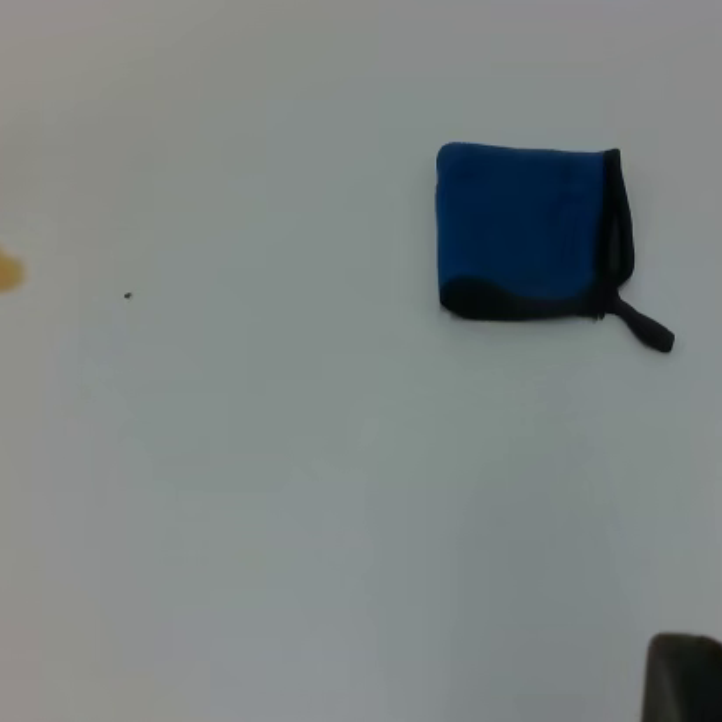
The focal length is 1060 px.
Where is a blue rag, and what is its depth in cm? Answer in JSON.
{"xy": [528, 230], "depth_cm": 59.8}
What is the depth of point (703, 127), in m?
0.663
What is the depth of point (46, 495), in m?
0.525
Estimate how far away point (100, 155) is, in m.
0.644
